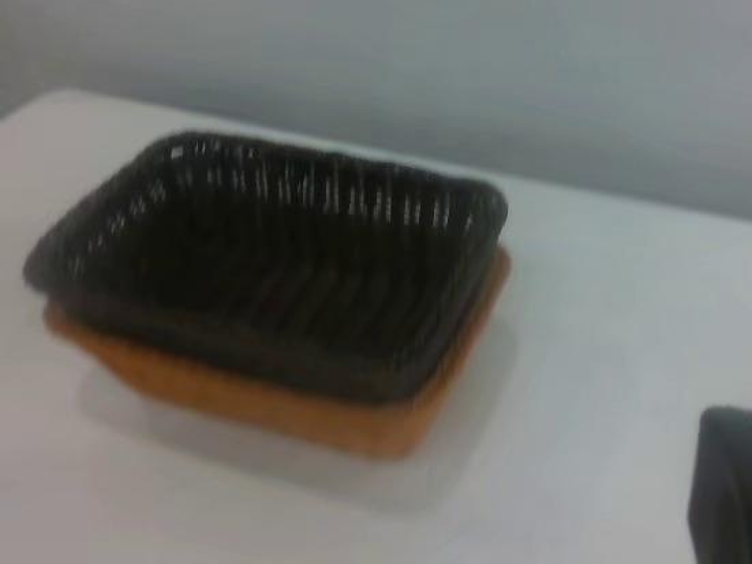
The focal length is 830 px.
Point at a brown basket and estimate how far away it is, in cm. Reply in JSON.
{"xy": [374, 430], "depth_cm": 50.4}
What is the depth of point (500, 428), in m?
0.592
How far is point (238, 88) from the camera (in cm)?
99.7
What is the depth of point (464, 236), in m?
0.606
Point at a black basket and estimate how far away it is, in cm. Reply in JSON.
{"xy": [280, 264], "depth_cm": 70.1}
